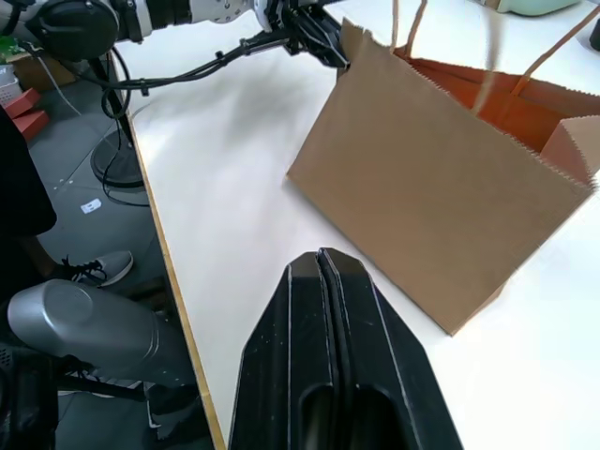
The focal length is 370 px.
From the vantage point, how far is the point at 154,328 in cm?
50.7

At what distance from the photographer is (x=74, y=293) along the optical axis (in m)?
0.421

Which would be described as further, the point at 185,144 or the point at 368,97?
the point at 185,144

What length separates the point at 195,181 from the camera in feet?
1.237

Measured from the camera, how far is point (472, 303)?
0.238 m

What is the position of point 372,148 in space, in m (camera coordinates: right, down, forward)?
(0.056, -0.052, 0.261)

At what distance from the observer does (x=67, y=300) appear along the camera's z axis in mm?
408

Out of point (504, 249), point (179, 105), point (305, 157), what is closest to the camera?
point (504, 249)

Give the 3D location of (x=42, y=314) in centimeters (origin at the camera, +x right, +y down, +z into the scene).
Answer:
(-25.9, 9.5, 38.0)

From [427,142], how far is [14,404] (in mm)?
409

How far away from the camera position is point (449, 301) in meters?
0.250

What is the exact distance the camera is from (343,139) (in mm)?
279

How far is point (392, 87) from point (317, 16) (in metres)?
0.134

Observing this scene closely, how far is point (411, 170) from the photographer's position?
9.55 inches

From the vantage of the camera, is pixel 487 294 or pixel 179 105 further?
pixel 179 105

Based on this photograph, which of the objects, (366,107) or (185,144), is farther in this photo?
(185,144)

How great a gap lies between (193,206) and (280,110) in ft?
0.536

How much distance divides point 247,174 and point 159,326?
0.282 meters

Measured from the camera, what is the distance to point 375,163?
0.263 meters

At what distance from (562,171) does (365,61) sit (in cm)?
13.5

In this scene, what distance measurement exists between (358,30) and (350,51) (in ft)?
0.050

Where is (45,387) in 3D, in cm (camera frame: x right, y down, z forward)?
(-24.1, 16.1, 35.8)

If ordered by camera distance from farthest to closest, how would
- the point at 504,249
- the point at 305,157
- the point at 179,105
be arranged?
the point at 179,105, the point at 305,157, the point at 504,249
